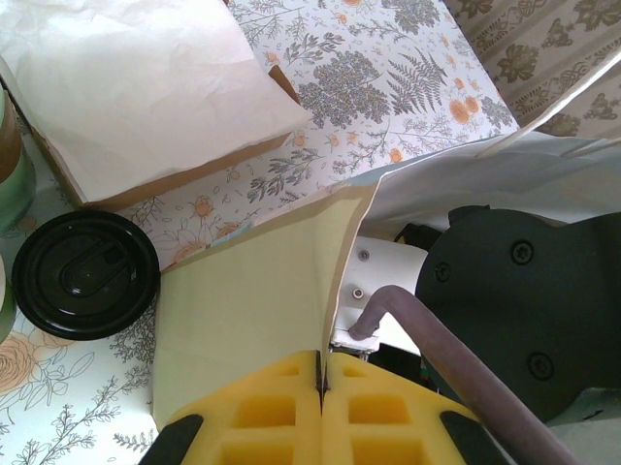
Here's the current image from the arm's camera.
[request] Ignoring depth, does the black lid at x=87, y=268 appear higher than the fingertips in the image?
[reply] yes
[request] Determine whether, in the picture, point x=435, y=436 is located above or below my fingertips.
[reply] below
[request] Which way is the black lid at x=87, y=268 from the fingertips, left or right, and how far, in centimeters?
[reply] left: 16.7 centimeters
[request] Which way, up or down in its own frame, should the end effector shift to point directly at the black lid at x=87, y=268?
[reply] down
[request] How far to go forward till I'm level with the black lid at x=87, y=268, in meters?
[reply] 0.164 meters
